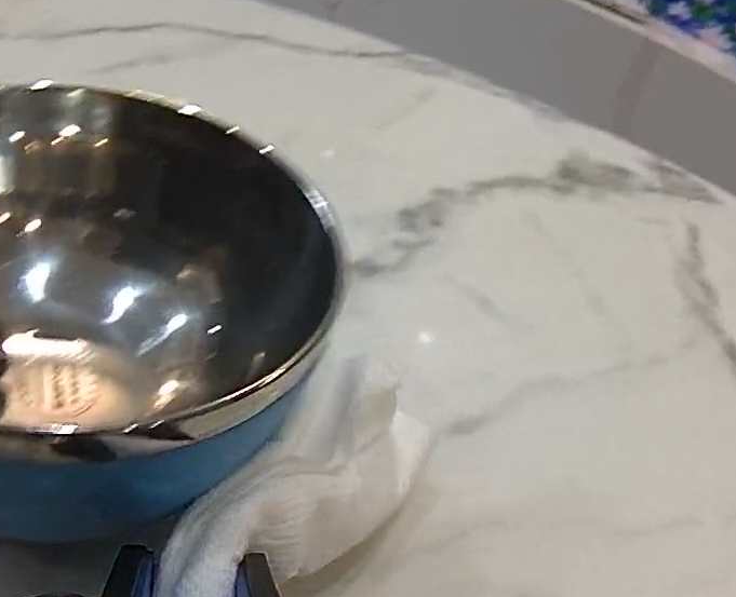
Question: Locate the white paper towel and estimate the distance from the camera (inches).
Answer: (338, 492), 6.3 in

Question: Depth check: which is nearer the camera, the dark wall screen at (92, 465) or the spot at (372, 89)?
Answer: not in view

